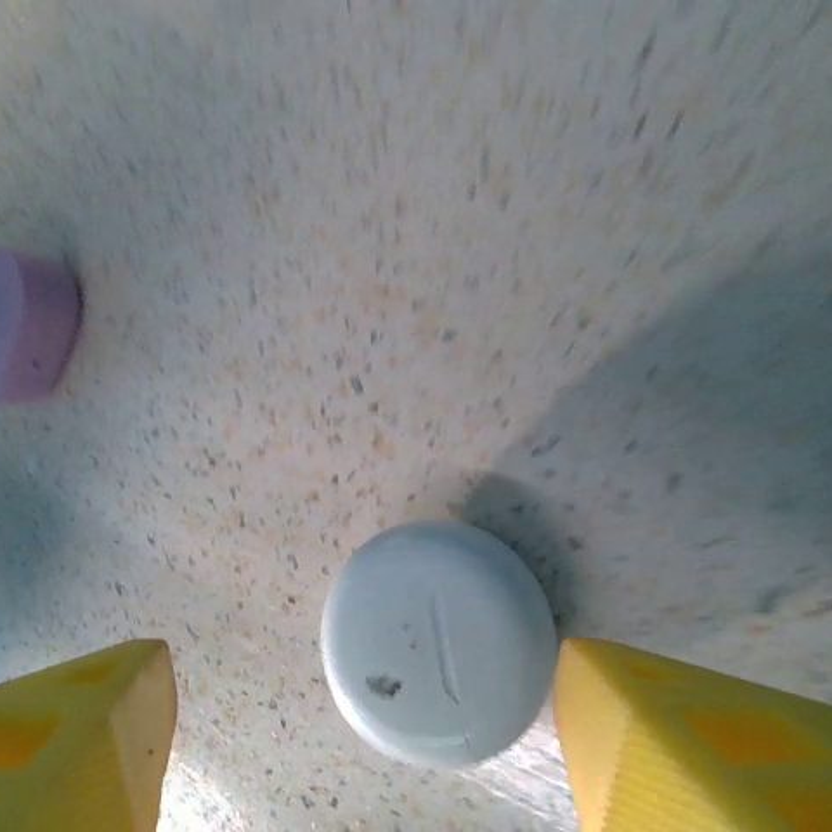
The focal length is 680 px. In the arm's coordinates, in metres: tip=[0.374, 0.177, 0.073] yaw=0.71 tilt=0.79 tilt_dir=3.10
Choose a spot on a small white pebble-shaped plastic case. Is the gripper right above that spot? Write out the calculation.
Small white pebble-shaped plastic case: pixel (439, 643)
Spot straight below the gripper: (500, 613)
Offset right in the picture ≈ -0.011 m
Offset up in the picture ≈ -0.006 m
Picture right, in the arm's axes = (cos(yaw), sin(yaw)) = (cos(0.71), sin(0.71)) = (0.758, 0.652)
Picture up, in the arm's axes = (-sin(yaw), cos(yaw)) = (-0.652, 0.758)
Move = offset right × picture right + offset up × picture up = -0.011 × (0.758, 0.652) + (-0.006) × (-0.652, 0.758) = (-0.004, -0.012) m
New position = tip + move = (0.374, 0.177) + (-0.004, -0.012) = (0.370, 0.165) m
Distance to move = √((-0.004)² + (-0.012)²) = 0.013 m
Lined up (within 0.02 m)? 0.013 < 0.02, so yes
